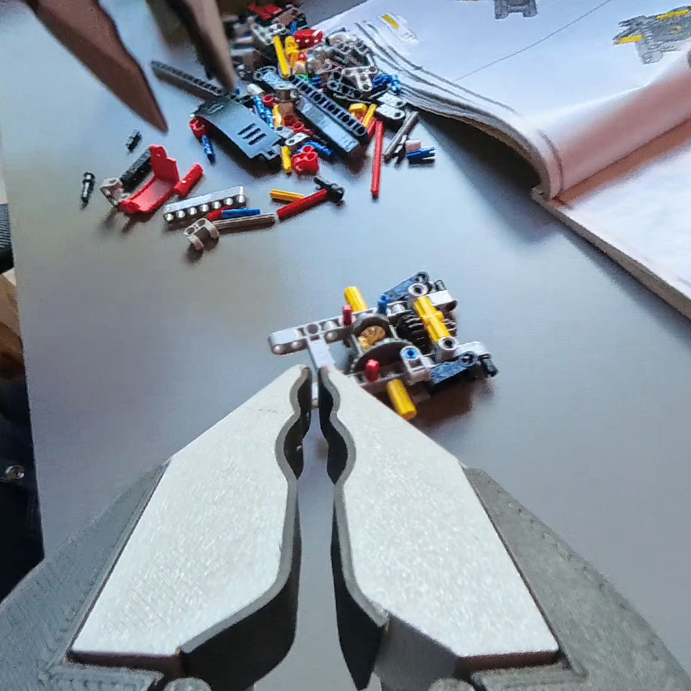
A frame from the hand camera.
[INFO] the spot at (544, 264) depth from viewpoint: 0.250 meters
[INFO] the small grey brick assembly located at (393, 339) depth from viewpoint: 0.209 meters
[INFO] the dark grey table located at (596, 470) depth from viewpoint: 0.188 meters
